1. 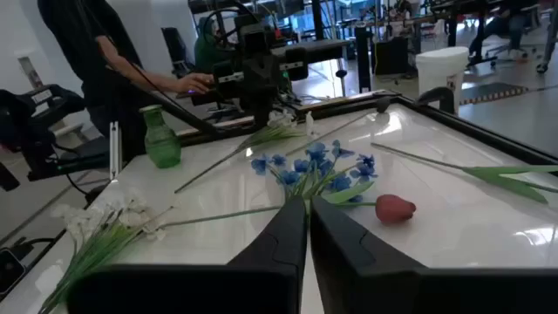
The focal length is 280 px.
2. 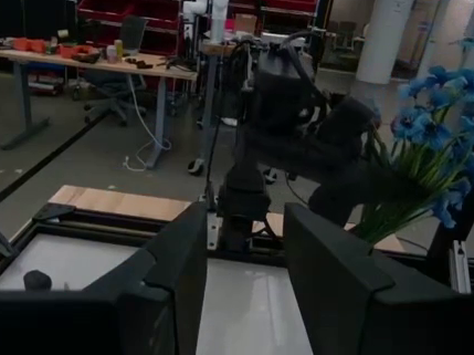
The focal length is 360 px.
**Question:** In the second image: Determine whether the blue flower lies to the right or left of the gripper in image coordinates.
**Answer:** right

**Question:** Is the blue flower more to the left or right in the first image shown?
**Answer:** right

